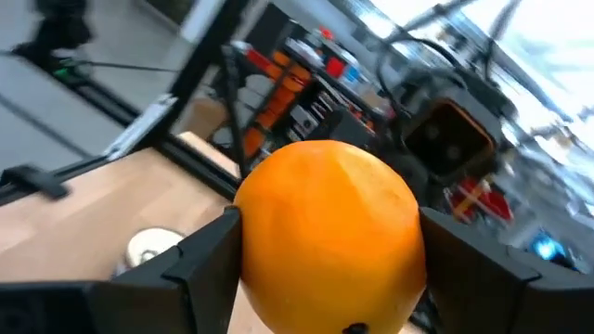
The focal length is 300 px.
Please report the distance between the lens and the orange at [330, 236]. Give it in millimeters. about 81 mm
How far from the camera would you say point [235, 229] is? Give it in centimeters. about 8.8 cm
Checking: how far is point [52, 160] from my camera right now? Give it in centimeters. about 147.9 cm
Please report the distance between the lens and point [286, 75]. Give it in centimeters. about 238.2 cm
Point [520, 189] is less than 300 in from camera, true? yes
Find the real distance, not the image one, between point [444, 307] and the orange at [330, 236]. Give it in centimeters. about 3.8 cm
